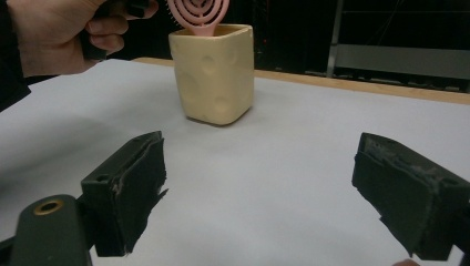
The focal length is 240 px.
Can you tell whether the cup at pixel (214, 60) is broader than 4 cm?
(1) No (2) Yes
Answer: 2
